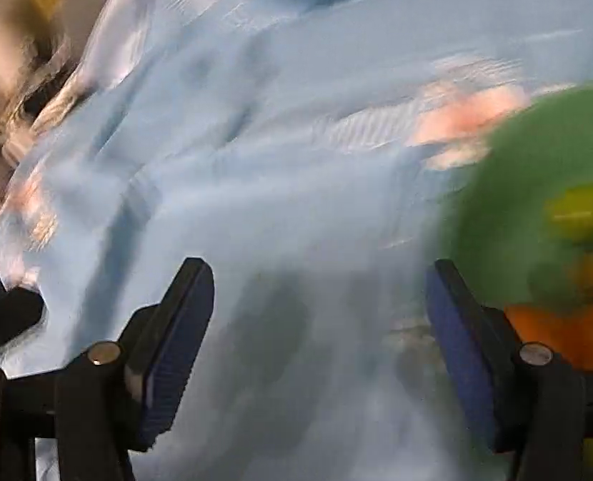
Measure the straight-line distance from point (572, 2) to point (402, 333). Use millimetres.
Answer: 336 mm
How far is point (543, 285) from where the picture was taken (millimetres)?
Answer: 204 mm
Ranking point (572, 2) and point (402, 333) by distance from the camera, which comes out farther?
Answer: Point (572, 2)
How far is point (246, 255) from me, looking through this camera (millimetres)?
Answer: 321 mm
